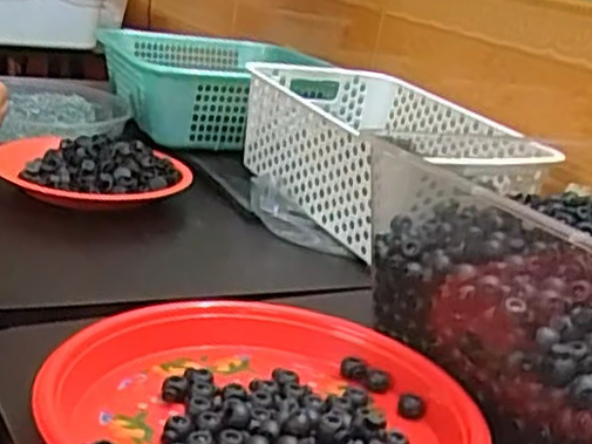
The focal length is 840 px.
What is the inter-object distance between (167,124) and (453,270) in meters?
0.550

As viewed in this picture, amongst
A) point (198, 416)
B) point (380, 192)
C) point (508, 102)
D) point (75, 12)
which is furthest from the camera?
point (75, 12)

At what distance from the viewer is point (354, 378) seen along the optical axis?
1.771ft

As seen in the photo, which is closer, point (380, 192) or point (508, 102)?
point (380, 192)

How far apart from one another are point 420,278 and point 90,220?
1.140 feet

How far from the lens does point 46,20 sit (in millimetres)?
1470

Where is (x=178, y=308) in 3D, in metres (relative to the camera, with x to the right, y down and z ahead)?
(-0.078, 0.057, 0.552)

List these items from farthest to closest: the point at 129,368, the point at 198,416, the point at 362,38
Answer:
the point at 362,38
the point at 129,368
the point at 198,416

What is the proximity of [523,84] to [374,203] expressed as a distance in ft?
0.942

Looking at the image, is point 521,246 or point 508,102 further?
point 508,102

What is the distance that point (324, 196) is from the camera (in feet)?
2.601

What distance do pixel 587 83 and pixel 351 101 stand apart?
26.3 cm

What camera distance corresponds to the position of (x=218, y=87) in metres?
0.925

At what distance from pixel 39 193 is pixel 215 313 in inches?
10.30

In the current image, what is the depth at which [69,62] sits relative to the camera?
1594 millimetres

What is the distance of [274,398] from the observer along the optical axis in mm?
477

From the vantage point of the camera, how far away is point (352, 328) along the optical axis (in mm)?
563

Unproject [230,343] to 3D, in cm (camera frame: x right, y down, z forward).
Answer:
(-4.4, 8.2, 56.2)

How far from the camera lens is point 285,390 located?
48.9 cm

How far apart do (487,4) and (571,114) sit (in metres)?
0.143

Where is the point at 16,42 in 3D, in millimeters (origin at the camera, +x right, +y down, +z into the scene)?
(-493, -317, 1468)

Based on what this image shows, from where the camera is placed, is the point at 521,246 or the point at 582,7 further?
the point at 582,7

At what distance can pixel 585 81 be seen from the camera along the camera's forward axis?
0.815 m
